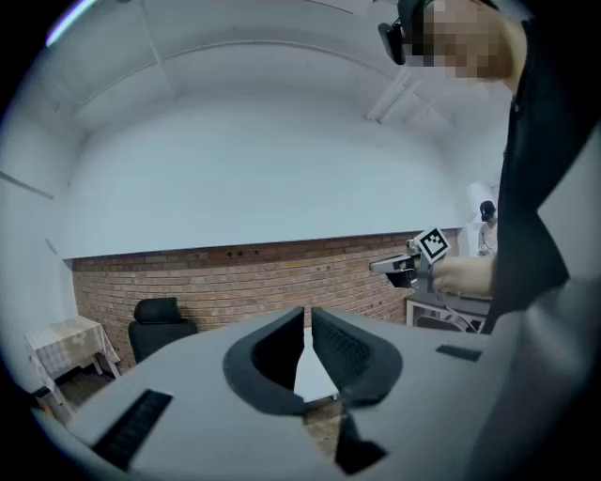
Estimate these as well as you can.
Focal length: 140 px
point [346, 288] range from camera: 1.114 m
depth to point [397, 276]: 0.334 m
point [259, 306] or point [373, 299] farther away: Point [373, 299]
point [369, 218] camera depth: 1.094 m
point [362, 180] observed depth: 1.128 m
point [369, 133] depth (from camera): 1.264 m
